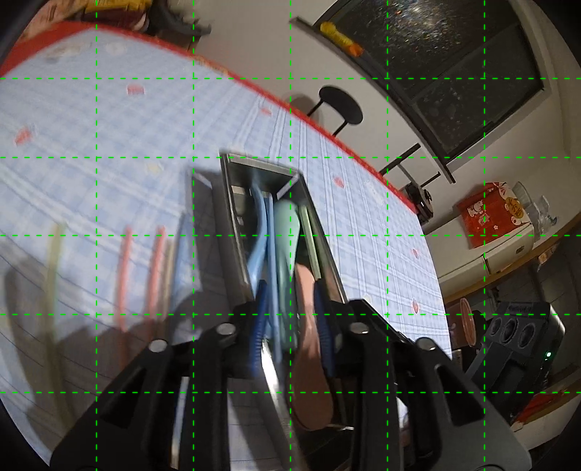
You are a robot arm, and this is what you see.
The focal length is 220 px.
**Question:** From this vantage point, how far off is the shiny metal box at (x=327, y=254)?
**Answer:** roughly 20.1 cm

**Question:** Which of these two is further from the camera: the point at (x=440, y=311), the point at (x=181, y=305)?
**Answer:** the point at (x=440, y=311)

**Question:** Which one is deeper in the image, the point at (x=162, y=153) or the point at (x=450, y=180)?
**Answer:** the point at (x=450, y=180)

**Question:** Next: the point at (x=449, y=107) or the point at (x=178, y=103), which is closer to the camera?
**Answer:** the point at (x=178, y=103)

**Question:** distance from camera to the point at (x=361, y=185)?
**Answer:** roughly 44.6 cm

